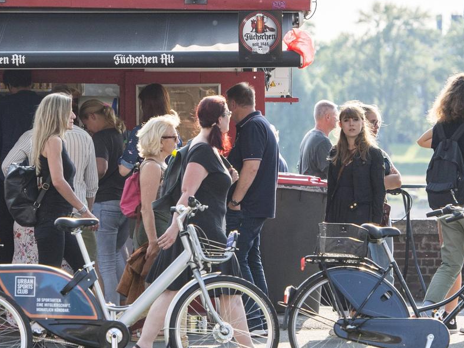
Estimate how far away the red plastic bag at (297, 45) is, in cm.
1826.6
